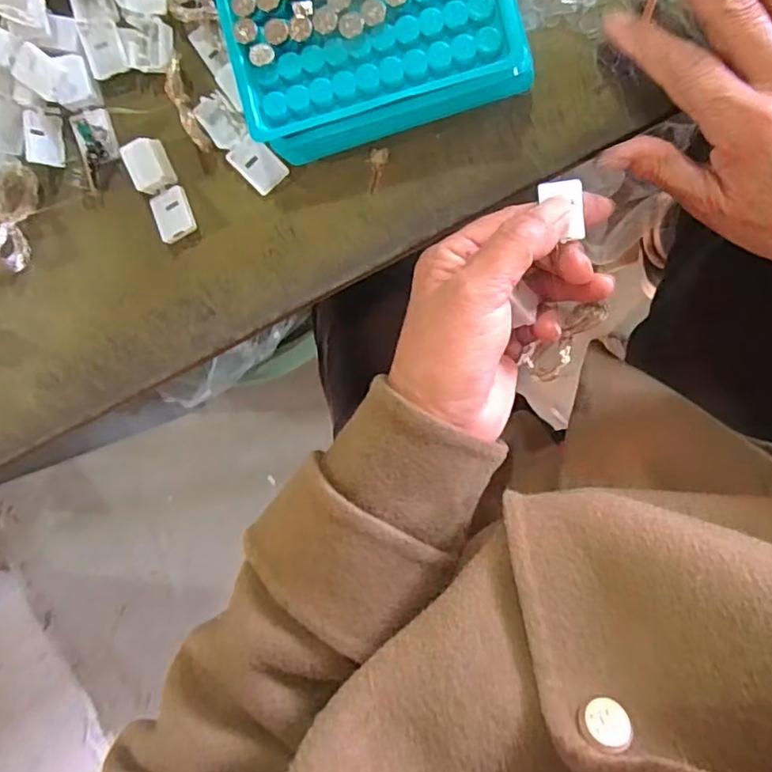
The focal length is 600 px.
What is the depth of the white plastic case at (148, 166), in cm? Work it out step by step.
Edges: (135, 139), (160, 192)
Actual span: about 3.0 cm
Span in the image = sqrt((160 - 135)^2 + (192 - 139)^2) = 59 px
Distance = focal length * actual span / span in the image = 600 * 3.0 / 59 = 30.5 cm
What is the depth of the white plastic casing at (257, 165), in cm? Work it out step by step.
Edges: (234, 142), (278, 186)
Actual span: about 3.2 cm
Span in the image = sqrt((278 - 234)^2 + (186 - 142)^2) = 62 px
Distance = focal length * actual span / span in the image = 600 * 3.2 / 62 = 31.0 cm
